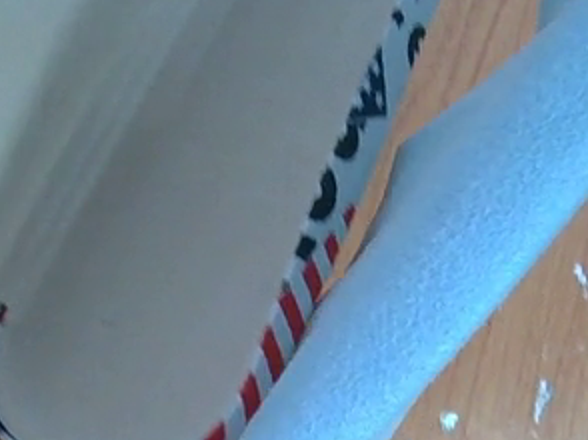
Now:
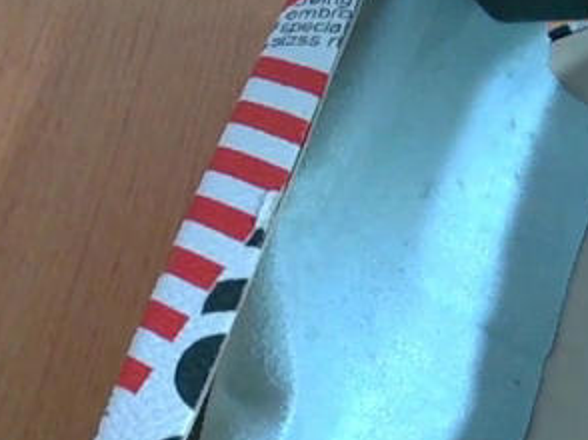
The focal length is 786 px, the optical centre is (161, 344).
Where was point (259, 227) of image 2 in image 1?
out of view
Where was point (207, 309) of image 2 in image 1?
out of view
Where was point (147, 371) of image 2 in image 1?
out of view
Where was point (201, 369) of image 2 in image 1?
out of view
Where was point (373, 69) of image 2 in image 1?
out of view
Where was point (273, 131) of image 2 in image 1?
out of view
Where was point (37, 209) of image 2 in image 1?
out of view
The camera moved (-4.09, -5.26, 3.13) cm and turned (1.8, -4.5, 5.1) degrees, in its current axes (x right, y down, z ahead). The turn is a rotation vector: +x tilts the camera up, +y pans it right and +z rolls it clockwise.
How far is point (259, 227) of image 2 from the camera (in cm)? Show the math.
Same point in image 1: out of view, so can't triangulate
Estimated depth ≈ 9.8 cm
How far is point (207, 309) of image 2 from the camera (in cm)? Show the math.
Same point in image 1: out of view, so can't triangulate
Estimated depth ≈ 9.6 cm
